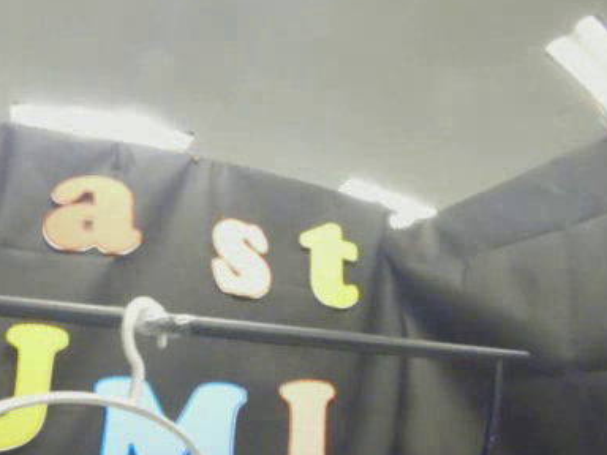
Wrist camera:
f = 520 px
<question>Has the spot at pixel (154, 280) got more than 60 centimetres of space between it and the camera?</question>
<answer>yes</answer>
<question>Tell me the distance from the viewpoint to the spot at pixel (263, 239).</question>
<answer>around 135.6 centimetres</answer>
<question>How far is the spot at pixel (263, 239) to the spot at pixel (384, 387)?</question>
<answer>around 53.8 centimetres</answer>
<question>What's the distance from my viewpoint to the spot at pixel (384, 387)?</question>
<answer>around 128.4 centimetres</answer>
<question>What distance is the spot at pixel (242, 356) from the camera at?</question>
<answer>around 113.1 centimetres</answer>
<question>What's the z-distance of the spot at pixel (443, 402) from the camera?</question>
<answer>around 130.7 centimetres</answer>
